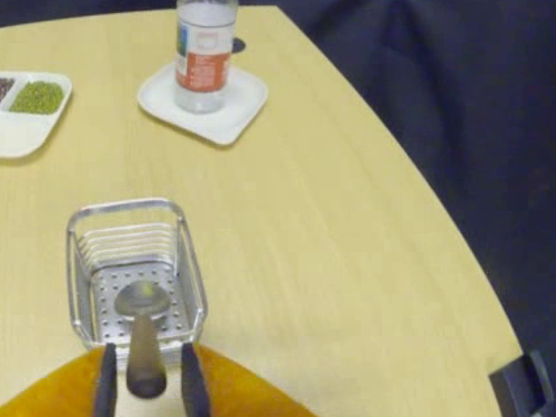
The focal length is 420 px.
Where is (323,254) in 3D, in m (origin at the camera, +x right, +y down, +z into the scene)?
(0.042, 0.046, 0.372)

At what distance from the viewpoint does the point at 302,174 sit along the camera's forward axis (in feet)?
1.427

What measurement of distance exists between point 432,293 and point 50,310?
0.326m

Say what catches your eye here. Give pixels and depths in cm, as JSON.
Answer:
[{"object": "pale wooden table", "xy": [335, 237], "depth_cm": 38.8}]

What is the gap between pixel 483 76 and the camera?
2.412 ft

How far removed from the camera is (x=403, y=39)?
0.877 m

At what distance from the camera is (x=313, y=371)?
295 millimetres

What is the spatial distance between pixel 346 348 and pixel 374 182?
21.0 cm

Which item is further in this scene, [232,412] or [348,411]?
[348,411]

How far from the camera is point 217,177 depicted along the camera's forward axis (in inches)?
16.20

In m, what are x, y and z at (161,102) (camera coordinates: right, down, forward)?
(-0.130, -0.139, 0.456)

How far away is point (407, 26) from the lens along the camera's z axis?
851 millimetres

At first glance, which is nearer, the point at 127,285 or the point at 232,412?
the point at 232,412

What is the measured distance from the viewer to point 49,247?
12.53 inches

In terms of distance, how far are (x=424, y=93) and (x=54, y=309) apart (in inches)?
34.64

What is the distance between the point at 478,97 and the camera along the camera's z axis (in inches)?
30.18

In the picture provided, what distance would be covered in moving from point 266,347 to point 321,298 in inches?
2.61
